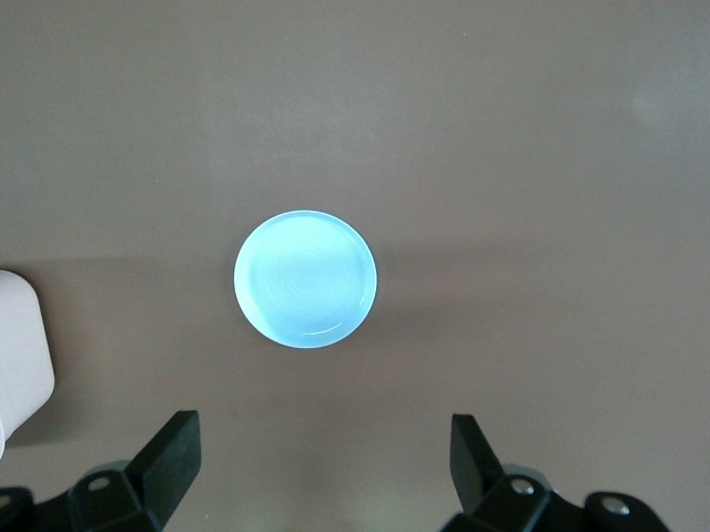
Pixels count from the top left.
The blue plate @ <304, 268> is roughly 0.186m across.
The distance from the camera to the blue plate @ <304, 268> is 0.572m.
